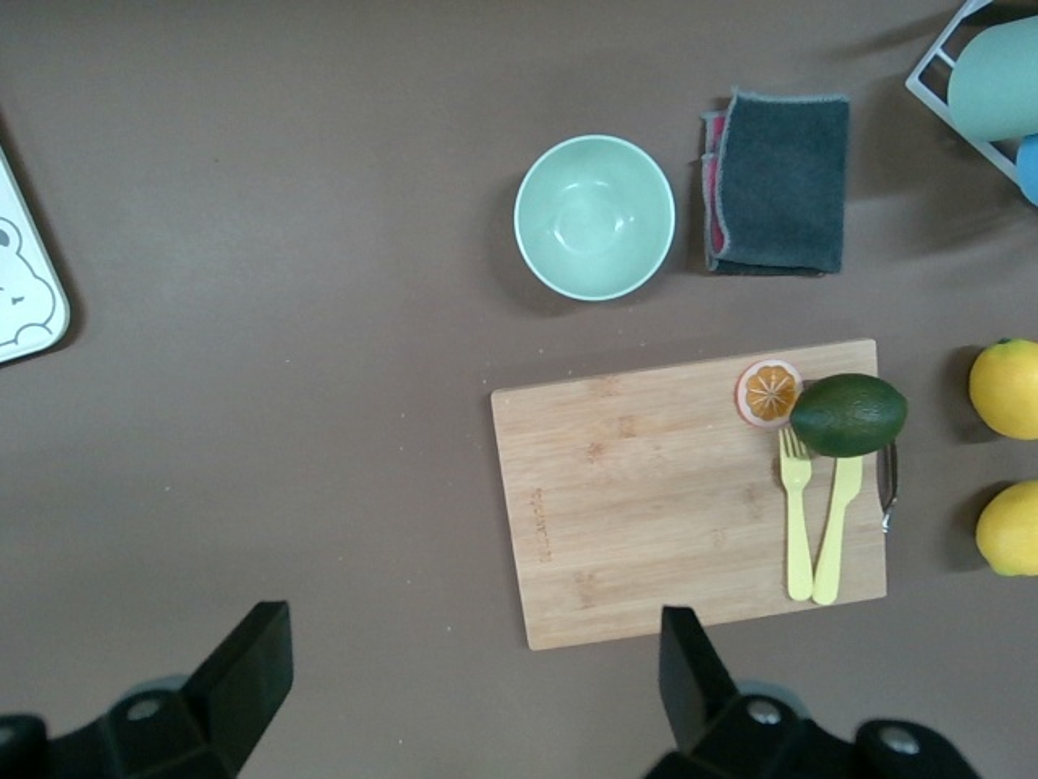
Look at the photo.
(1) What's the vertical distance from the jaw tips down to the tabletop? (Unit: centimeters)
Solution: roughly 38.1 centimetres
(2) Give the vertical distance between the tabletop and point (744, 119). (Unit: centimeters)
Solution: roughly 1.6 centimetres
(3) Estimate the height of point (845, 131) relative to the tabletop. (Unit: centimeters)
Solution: roughly 1.6 centimetres
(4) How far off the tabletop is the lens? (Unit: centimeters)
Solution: roughly 53.3 centimetres
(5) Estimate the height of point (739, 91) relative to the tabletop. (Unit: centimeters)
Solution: roughly 1.6 centimetres
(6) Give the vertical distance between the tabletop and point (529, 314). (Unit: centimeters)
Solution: roughly 0.0 centimetres
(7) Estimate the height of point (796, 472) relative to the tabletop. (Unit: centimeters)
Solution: roughly 2.2 centimetres
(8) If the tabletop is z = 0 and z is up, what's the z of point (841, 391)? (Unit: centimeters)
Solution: roughly 6.3 centimetres
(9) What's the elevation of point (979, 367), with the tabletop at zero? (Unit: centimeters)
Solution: roughly 2.2 centimetres
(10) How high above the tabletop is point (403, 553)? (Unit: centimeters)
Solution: roughly 0.0 centimetres
